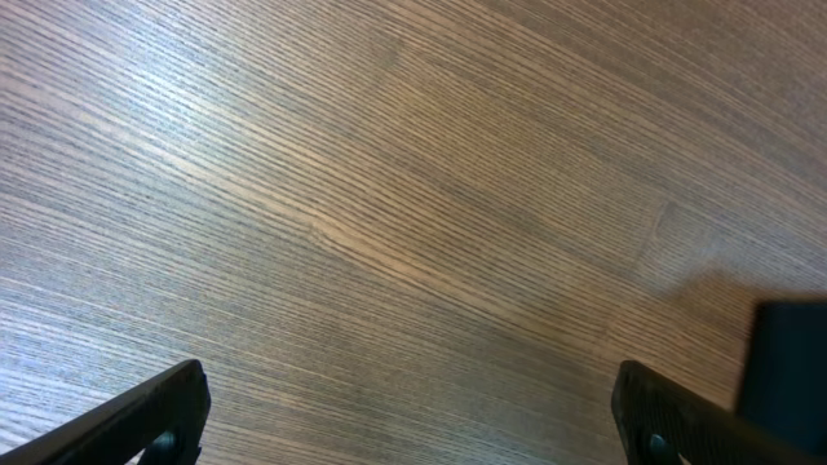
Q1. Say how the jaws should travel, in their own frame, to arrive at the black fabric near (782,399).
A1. 229 mm right; 134 mm down; 116 mm forward.

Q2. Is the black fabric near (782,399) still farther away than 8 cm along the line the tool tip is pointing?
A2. yes

